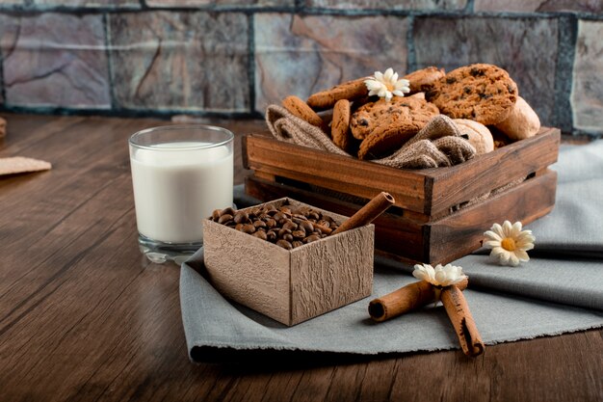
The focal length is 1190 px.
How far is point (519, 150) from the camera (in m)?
0.90
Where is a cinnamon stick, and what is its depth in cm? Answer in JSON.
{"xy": [405, 300], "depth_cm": 76.5}
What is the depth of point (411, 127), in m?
0.85
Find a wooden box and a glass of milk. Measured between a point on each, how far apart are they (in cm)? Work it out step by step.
Wooden box: pixel (419, 194), depth ≈ 81.7 cm
Glass of milk: pixel (178, 185), depth ≈ 84.1 cm
Gap in the image plane ≈ 16.8 cm
Depth gap = 84.1 − 81.7 = 2.4 cm
Distance = √(gap in the image plane² + depth gap²) = √(16.8² + 2.4²) = 17.0 cm
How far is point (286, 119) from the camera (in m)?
0.91
